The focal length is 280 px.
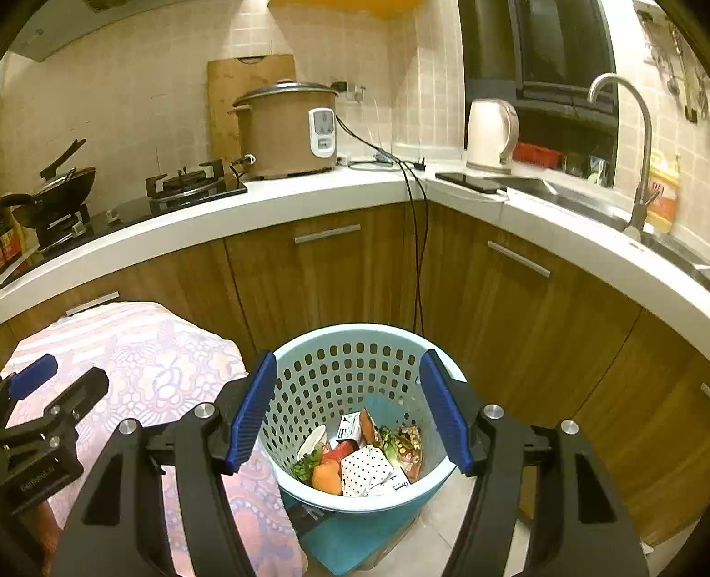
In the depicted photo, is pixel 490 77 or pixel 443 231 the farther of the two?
pixel 490 77

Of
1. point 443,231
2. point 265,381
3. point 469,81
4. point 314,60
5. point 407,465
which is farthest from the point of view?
point 469,81

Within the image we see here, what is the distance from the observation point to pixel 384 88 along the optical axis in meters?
0.982

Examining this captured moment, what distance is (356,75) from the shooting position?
903 mm

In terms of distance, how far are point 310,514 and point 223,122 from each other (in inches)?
42.54

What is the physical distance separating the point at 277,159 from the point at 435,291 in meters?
0.501

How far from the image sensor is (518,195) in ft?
1.518

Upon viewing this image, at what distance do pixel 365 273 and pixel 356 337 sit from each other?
0.258m

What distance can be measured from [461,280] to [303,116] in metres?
0.520

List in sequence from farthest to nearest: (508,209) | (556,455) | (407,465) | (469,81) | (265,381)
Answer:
(469,81) > (508,209) > (407,465) > (265,381) > (556,455)

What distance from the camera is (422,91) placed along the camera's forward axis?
34.43 inches

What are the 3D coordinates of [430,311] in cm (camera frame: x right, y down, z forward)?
(20.1, 6.0, 72.6)

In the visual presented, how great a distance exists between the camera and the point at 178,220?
38.5cm

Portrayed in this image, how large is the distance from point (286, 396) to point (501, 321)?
0.437 metres

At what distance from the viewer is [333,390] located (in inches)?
17.78

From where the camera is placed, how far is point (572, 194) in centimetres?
62.3

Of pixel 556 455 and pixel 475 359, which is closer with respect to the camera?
pixel 556 455

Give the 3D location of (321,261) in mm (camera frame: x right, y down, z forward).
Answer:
(-69, -56, 578)

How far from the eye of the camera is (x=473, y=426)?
70 mm

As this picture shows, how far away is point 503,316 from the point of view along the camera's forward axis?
20.28 inches

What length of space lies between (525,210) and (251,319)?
0.563 metres

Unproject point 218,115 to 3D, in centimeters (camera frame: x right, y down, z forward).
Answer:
(-45.5, -58.0, 72.7)

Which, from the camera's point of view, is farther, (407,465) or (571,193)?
(571,193)
